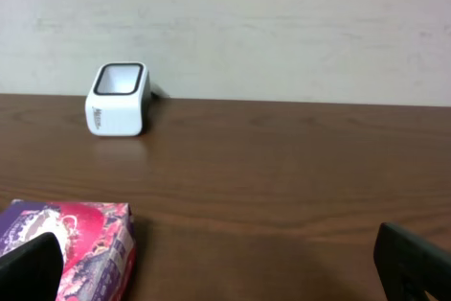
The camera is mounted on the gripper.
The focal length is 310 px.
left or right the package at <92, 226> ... Left.
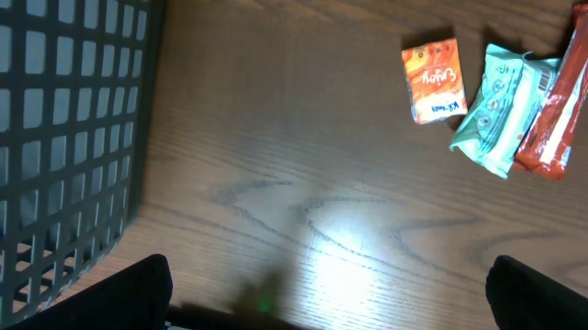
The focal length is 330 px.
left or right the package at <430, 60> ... Right.
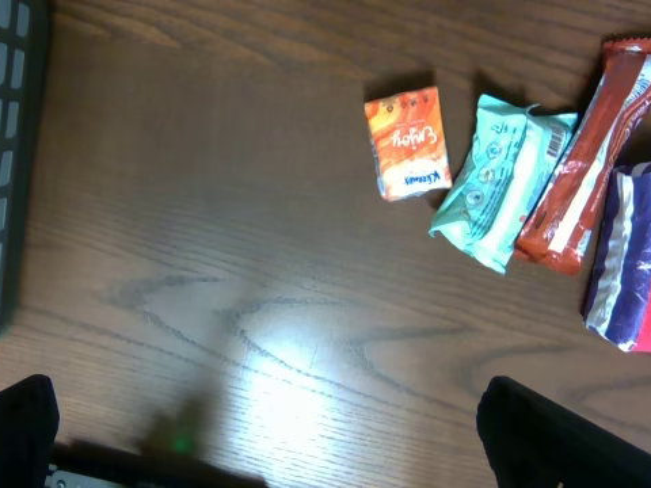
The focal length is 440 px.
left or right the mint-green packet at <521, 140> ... Right.
